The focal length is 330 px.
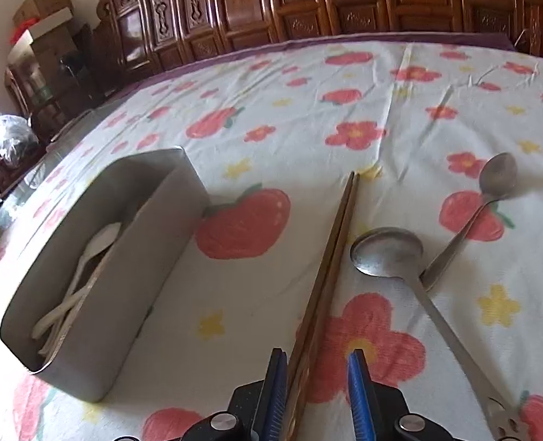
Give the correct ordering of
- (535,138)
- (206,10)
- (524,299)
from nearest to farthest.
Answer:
(524,299), (535,138), (206,10)

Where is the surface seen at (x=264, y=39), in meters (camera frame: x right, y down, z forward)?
(-0.054, -0.764, 1.231)

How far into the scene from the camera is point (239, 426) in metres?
0.07

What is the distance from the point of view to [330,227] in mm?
224

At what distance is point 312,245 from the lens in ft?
0.71

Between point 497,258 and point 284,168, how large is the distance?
7.51 inches

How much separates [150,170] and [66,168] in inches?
16.31

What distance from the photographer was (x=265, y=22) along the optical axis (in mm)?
1186

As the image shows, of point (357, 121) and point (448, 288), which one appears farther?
point (357, 121)

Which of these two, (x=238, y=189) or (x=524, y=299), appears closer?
(x=524, y=299)

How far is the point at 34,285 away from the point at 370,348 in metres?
0.28

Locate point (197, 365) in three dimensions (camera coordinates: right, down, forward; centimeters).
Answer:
(-4.6, 8.4, 17.8)

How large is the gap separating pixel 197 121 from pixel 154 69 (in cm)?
138.9

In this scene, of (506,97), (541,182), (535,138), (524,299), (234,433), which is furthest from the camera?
(506,97)

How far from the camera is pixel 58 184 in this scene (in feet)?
1.73

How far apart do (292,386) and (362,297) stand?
64mm

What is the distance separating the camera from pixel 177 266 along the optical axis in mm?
245

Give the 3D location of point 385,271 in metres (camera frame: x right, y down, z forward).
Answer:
(0.066, 0.029, 0.183)

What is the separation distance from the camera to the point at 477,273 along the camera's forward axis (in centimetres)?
16.3

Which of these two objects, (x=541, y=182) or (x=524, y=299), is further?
(x=541, y=182)

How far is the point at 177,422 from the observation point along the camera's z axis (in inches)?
6.12

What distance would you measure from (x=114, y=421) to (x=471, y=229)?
0.870 feet

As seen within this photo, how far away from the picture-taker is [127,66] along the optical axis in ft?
5.32
